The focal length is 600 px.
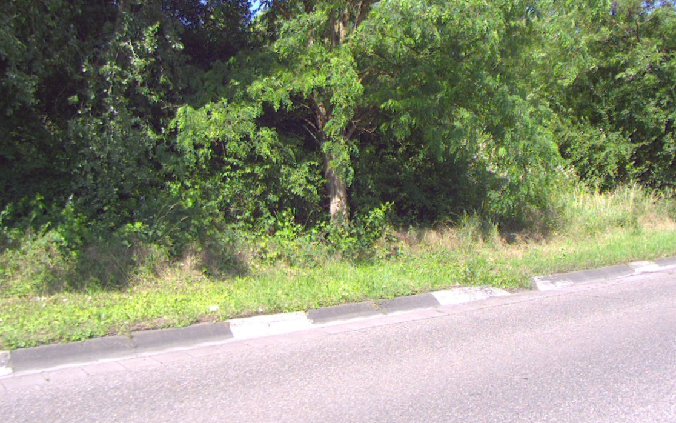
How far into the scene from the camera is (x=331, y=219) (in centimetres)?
1406

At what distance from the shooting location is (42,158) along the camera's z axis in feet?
35.5

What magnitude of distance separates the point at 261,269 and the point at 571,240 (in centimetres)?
715

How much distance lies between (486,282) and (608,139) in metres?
15.5

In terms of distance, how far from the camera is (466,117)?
1181cm

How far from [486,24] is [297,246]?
4726 millimetres

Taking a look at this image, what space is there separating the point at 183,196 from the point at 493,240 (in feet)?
20.8

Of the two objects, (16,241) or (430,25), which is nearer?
(16,241)

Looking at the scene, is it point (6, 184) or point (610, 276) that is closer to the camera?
point (610, 276)

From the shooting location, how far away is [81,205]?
10.2m

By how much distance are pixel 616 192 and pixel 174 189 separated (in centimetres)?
1529

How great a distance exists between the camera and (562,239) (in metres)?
13.4

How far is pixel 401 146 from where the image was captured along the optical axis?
16.2 metres

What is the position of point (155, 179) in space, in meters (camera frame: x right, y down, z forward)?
(-3.62, -0.59, 11.43)

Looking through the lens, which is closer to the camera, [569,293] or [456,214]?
[569,293]

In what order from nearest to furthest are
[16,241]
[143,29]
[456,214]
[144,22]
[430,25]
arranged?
[16,241]
[430,25]
[143,29]
[144,22]
[456,214]

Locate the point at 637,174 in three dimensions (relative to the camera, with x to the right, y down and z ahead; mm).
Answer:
(11534, -1458, 24985)

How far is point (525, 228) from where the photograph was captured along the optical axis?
13.9 metres

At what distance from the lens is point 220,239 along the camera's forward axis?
31.0ft

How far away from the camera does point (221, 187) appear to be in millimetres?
11773

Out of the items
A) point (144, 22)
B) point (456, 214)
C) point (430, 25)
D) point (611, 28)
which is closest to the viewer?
point (430, 25)

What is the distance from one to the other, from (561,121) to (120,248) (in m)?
18.4

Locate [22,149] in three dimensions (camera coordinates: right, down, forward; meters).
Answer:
(-6.19, -1.14, 10.96)
